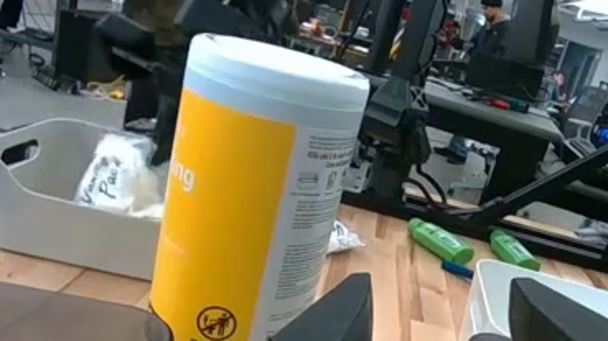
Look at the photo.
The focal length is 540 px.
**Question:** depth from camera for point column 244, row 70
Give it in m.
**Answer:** 0.279 m

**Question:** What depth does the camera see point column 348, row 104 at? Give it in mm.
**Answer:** 295 mm

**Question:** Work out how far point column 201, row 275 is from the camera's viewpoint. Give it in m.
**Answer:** 0.311 m

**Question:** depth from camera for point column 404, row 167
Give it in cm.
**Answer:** 71.0 cm

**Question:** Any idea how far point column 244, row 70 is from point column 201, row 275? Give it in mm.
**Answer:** 118 mm

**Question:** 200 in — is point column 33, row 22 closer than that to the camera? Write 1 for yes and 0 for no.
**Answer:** 1

